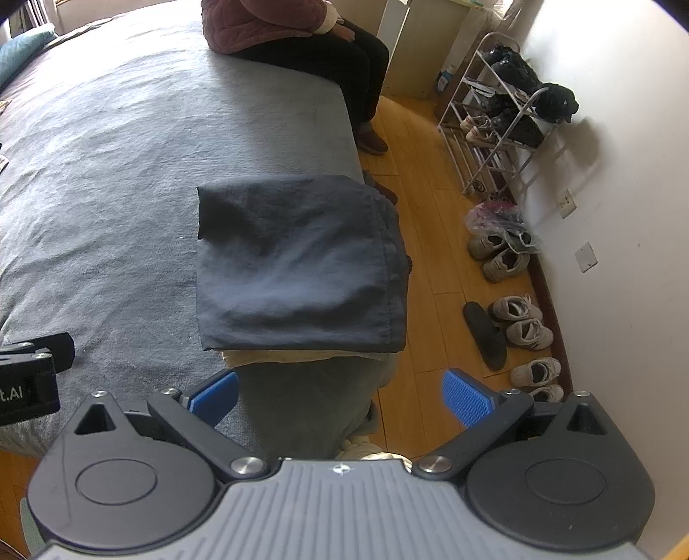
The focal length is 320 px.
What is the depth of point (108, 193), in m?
0.439
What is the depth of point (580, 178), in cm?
85.4
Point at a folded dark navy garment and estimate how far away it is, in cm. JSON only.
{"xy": [298, 263], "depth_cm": 37.2}
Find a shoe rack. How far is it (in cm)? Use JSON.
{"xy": [504, 113], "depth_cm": 91.8}
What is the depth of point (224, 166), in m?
0.500
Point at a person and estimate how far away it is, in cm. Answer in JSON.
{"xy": [298, 39], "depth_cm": 61.0}
